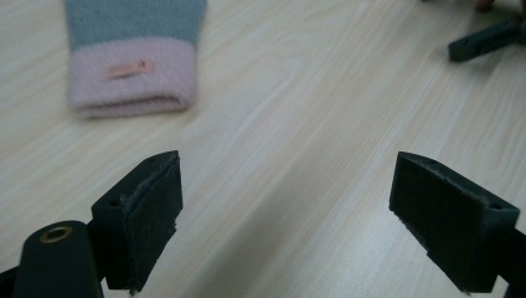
Prompt: With sorted(objs, key=lambda o: -o.x), would the knitted glove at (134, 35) appear before or after a detection at the image's centre column?
Response: After

Prompt: If only the right half of the picture were blacked out, would the knitted glove be mostly blacked out too?
Response: No

